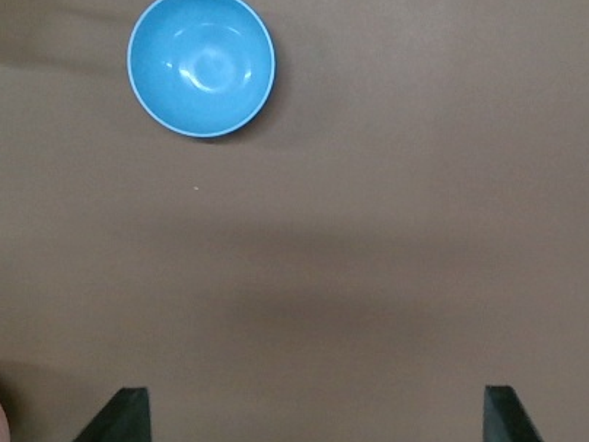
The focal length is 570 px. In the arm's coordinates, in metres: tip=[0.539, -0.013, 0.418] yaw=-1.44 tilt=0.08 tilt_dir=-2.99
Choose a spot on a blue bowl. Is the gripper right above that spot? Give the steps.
Blue bowl: pixel (201, 54)
Where the gripper would land: (343, 177)
Gap right in the image: about -0.135 m
Gap up in the image: about 0.125 m
Image right, in the arm's axes = (cos(yaw), sin(yaw)) = (cos(-1.44), sin(-1.44)) = (0.130, -0.991)
Image up, in the arm's axes = (-sin(yaw), cos(yaw)) = (0.991, 0.130)
Move = gap right * image right + gap up * image up = -0.135 * (0.130, -0.991) + 0.125 * (0.991, 0.130) = (0.106, 0.150) m
New position = tip + move = (0.539, -0.013) + (0.106, 0.150) = (0.645, 0.137) m
Length of the move = sqrt(0.106^2 + 0.150^2) = 0.184 m
Lined up (within 0.02 m)? 0.184 >= 0.02, so no
